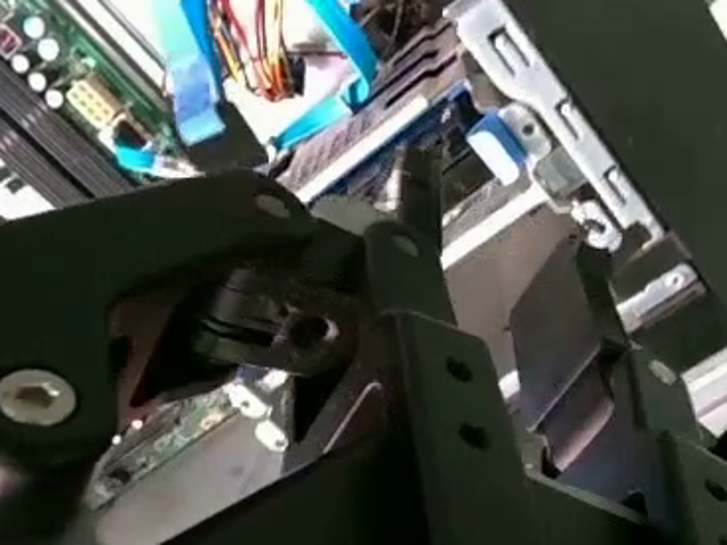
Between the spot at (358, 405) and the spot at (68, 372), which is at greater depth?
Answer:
The spot at (358, 405).
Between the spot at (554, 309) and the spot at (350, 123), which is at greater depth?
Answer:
The spot at (350, 123).
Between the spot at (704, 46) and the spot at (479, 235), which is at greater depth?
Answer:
The spot at (479, 235).
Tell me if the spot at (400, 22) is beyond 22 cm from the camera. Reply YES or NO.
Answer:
YES.
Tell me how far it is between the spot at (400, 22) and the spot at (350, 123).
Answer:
7.5 cm.
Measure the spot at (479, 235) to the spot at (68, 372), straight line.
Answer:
16.3 cm.
